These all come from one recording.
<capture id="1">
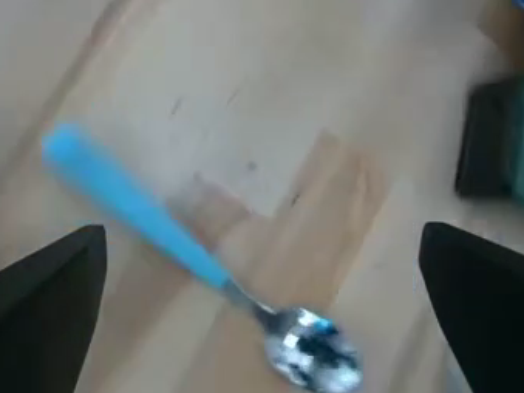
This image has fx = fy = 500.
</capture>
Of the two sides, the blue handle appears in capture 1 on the left.
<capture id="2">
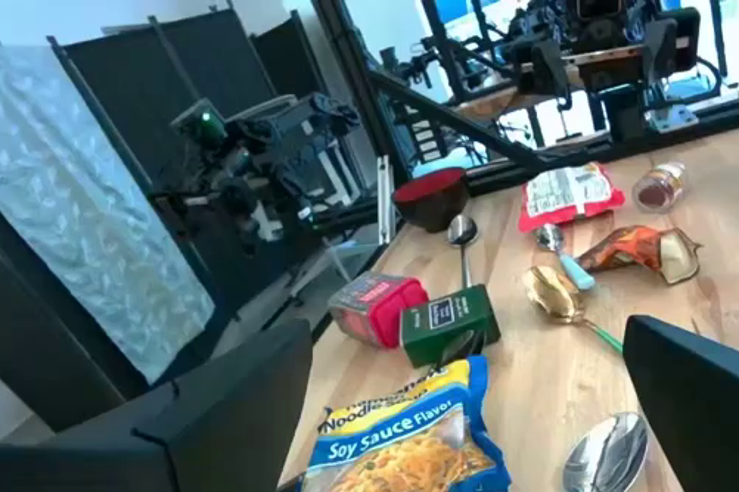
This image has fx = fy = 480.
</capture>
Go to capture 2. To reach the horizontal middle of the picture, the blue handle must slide left.
